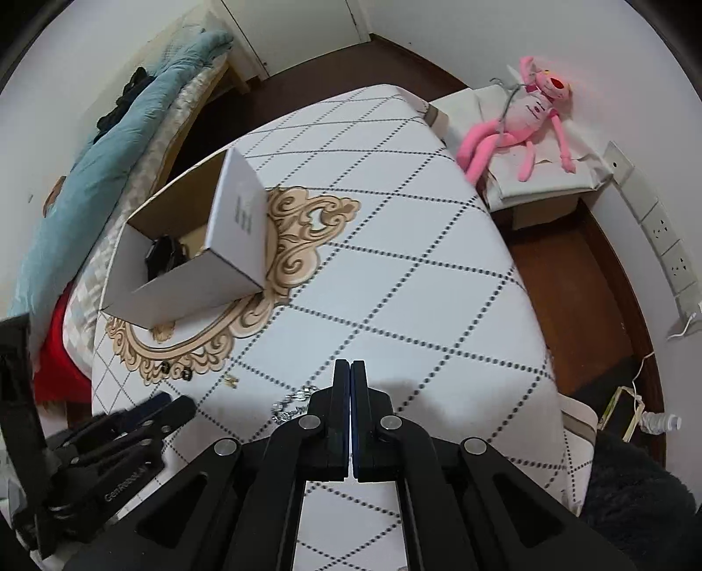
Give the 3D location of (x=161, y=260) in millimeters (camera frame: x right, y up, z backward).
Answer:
(-221, 45, -262)

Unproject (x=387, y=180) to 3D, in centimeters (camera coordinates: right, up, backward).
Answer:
(3.4, 10.3, -21.9)

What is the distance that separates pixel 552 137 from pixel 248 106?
1719 millimetres

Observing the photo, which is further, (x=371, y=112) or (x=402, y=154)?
(x=371, y=112)

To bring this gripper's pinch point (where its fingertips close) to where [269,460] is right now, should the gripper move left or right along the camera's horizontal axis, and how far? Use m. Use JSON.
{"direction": "left", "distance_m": 0.022}

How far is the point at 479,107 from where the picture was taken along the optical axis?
1.729 ft

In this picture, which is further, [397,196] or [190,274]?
[397,196]

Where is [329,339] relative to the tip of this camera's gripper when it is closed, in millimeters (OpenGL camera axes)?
(-14, 9, -55)

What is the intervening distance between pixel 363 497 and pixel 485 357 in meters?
0.118

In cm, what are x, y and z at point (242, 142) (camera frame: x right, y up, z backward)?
(-15.4, 22.7, -32.7)

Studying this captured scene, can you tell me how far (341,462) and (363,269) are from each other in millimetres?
147

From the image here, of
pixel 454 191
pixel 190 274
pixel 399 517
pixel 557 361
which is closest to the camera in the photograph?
pixel 399 517

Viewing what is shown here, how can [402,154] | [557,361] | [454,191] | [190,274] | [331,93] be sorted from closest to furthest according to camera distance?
1. [190,274]
2. [454,191]
3. [402,154]
4. [557,361]
5. [331,93]

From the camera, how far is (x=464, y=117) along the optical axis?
0.540 metres

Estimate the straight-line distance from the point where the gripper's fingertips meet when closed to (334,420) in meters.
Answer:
0.047

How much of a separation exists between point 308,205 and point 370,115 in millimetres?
146

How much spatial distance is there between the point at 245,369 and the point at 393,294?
125 mm

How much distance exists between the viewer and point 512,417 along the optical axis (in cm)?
13.0

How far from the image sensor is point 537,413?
125 millimetres

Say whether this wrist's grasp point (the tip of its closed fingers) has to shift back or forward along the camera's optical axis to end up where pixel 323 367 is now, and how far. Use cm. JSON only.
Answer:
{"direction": "forward", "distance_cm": 5.0}

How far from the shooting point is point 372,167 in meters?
0.230

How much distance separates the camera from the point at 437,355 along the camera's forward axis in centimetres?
15.9

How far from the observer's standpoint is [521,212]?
481 millimetres

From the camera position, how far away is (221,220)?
0.556 ft

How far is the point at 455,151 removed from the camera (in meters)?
0.513

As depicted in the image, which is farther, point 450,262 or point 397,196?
point 397,196

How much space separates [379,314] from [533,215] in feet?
1.777
